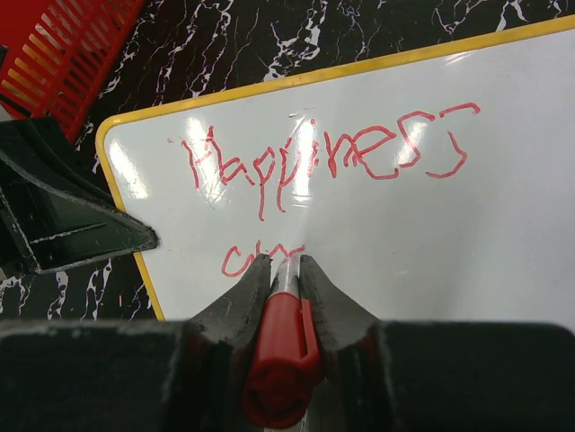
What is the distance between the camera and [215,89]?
0.43 metres

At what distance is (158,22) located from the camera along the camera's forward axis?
509 mm

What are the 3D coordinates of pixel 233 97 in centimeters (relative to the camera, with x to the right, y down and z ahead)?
(-3.2, -6.7, 19.4)

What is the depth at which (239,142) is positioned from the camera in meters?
0.20

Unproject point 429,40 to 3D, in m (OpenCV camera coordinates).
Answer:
(0.145, -0.187, 0.364)

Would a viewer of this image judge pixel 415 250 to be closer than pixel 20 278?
Yes

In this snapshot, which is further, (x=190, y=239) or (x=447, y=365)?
(x=190, y=239)

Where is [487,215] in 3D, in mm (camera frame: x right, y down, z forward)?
(108, -2, 191)

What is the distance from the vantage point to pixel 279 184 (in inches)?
8.09

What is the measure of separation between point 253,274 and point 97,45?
1.617 ft

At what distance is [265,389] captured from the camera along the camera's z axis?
0.214 feet

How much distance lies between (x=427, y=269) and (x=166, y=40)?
47.2cm

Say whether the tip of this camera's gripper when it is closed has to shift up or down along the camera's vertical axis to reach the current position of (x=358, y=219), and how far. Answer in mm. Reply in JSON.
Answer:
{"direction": "up", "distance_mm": 20}

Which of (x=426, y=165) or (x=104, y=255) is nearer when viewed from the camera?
(x=426, y=165)

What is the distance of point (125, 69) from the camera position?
0.49 m

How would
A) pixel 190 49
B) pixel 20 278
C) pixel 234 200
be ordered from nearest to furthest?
pixel 234 200
pixel 20 278
pixel 190 49

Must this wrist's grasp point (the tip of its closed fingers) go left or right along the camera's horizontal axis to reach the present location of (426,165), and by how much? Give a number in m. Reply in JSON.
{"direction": "right", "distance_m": 0.075}

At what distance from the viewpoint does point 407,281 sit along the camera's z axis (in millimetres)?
211

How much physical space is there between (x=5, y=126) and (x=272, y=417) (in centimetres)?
24.8

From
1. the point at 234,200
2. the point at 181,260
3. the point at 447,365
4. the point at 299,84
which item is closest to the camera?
the point at 447,365

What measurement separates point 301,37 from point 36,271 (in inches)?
14.26

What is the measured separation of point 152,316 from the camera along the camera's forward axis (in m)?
0.34

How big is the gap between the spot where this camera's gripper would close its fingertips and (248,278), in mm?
37

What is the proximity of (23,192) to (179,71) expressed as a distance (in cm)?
29.7

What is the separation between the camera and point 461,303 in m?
0.21

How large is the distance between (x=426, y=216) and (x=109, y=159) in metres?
0.19

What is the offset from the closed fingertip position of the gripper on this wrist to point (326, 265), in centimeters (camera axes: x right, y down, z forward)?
(2.4, 0.8, 6.8)
